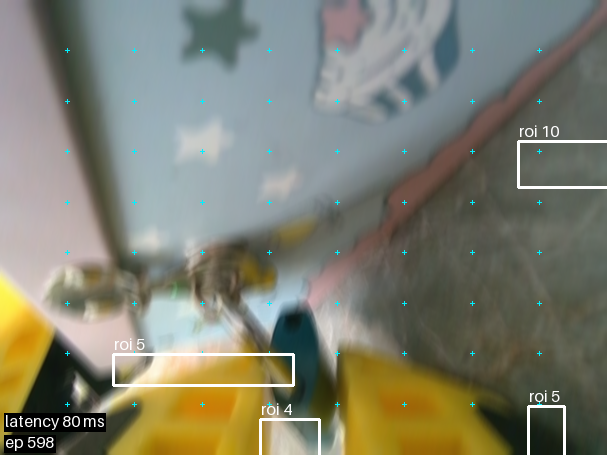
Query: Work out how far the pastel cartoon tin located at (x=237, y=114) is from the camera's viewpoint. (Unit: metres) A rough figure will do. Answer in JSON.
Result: {"result_m": 0.05}
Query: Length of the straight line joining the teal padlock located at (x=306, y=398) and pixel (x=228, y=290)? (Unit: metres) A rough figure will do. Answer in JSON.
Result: {"result_m": 0.03}
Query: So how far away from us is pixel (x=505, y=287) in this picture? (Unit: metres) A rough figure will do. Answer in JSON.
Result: {"result_m": 0.06}
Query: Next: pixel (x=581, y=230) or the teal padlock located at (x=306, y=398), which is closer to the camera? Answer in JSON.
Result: {"result": "pixel (x=581, y=230)"}
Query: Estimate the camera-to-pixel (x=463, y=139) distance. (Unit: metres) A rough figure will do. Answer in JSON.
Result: {"result_m": 0.06}
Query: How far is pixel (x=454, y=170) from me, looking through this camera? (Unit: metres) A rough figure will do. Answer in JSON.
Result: {"result_m": 0.07}
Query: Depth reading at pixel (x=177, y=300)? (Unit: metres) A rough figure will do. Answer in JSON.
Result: {"result_m": 0.09}
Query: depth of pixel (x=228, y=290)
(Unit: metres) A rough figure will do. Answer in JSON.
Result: {"result_m": 0.07}
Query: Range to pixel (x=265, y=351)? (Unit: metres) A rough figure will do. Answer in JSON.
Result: {"result_m": 0.07}
